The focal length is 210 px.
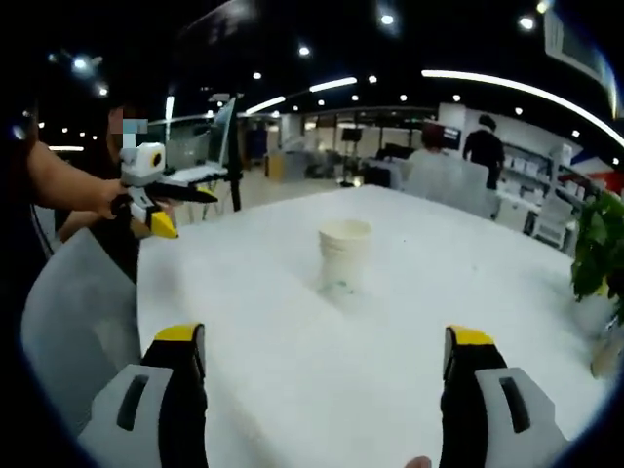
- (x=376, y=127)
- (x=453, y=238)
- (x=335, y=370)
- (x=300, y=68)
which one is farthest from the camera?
(x=376, y=127)

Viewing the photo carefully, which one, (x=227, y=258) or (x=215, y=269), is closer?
(x=215, y=269)

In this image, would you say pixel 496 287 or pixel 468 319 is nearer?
pixel 468 319

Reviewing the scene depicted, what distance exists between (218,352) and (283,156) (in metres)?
5.41

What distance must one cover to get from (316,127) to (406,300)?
619.0 cm

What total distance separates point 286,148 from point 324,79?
2.41m

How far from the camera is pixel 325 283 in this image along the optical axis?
12.32 inches

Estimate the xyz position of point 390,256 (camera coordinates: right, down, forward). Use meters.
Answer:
(0.150, 0.043, 0.437)

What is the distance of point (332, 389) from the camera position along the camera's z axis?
0.17 metres

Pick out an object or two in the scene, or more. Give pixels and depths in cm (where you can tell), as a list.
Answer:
- white table (292, 400): 16.0 cm
- grey chair (73, 322)
- white paper cup (343, 255): 27.5 cm
- potted plant (600, 253)

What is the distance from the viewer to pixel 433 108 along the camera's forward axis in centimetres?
414.2

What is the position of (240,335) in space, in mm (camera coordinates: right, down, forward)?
(-106, 128, 232)

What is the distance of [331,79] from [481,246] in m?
5.03

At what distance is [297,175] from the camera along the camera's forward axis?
17.975ft

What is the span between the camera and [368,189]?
1115mm

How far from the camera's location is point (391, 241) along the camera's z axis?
0.51m

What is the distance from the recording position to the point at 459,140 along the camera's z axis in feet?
7.46

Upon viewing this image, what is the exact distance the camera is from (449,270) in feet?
1.27
